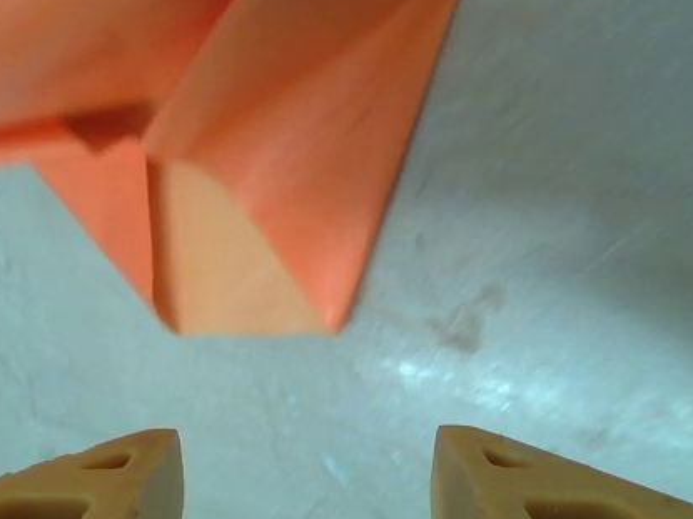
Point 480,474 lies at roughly 78 millimeters from the camera.
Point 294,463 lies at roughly 168 millimeters from the camera.
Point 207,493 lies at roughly 190 millimeters from the camera.
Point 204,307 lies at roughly 167 millimeters from the camera.
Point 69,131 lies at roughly 138 millimeters from the camera.
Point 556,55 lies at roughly 109 millimeters from the camera.
